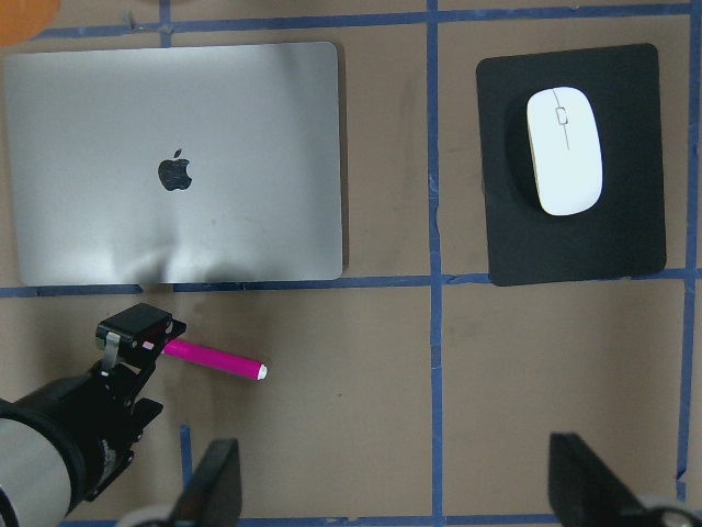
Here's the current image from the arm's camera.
the mouse L/R of the gripper = right
the mouse up/down offset (gripper frame) (cm; use signs: + is down) = -13
remaining end effector advance to the mouse (cm) = 30
